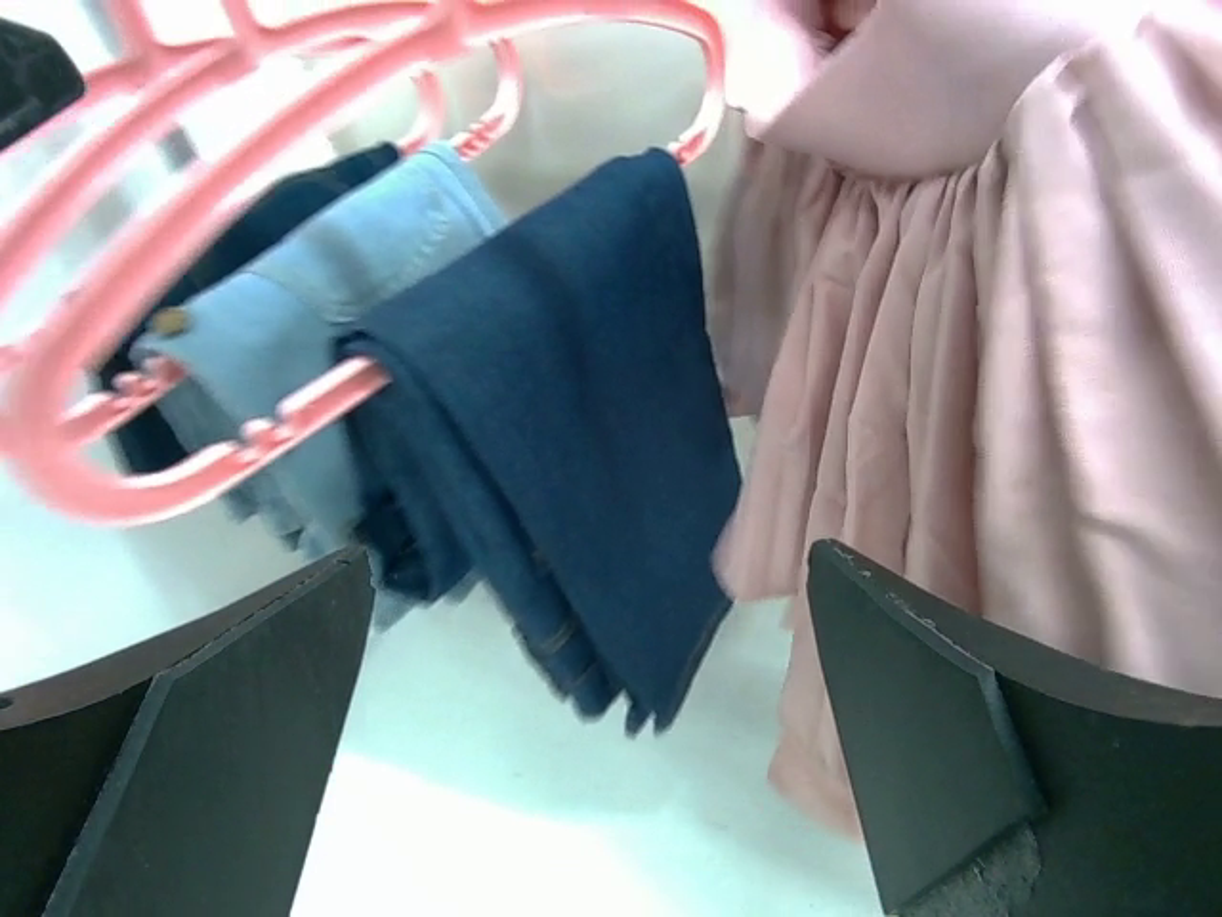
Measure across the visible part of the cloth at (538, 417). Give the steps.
Physical size ≈ 24.4 cm
Endpoints: (505, 231), (591, 715)
Apparent size = √((591 − 505)² + (715 − 231)²) = 492 px
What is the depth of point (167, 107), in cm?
31.3
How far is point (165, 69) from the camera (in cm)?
39.3
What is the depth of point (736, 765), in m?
0.53
